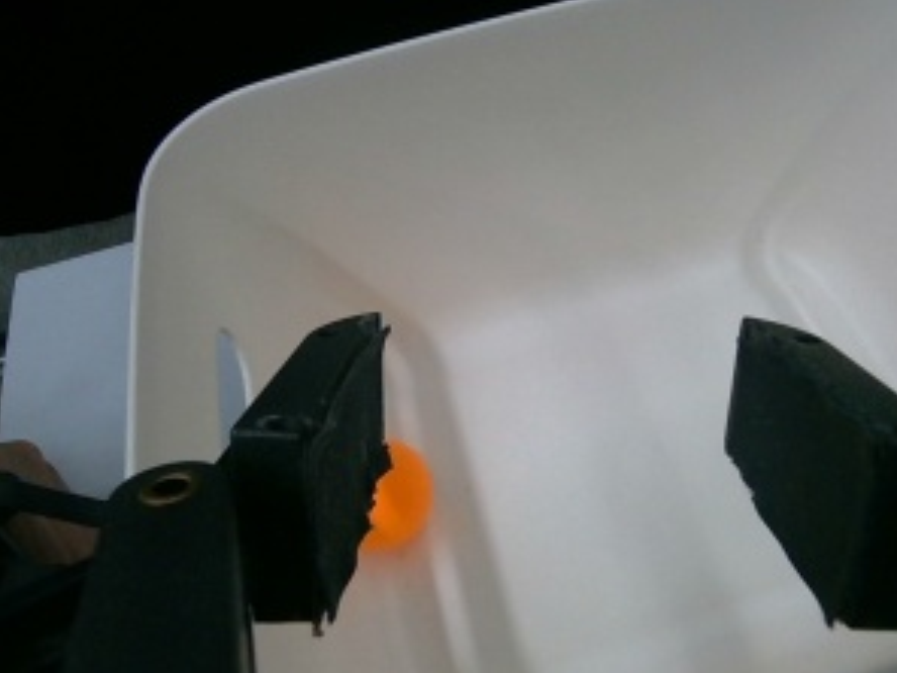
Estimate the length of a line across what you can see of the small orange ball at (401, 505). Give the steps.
True span ≈ 3.8 cm
Edge pixels: (391, 547), (415, 450)
Span in pixels = √((415 − 391)² + (547 − 450)²) = 100 px
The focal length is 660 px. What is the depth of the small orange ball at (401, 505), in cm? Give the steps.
Depth = focal length × true span ÷ span in pixels = 660 × 3.8 ÷ 100 = 25.1 cm
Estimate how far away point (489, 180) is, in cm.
24.5
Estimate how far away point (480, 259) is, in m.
0.276
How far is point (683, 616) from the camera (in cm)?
23.8
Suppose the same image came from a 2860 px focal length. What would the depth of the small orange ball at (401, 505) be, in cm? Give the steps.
Depth = focal length × true span ÷ span in pixels = 2860 × 3.8 ÷ 100 = 108.7 cm
